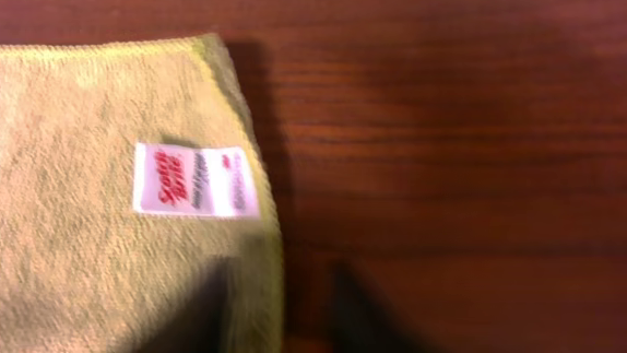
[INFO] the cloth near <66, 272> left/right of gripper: left
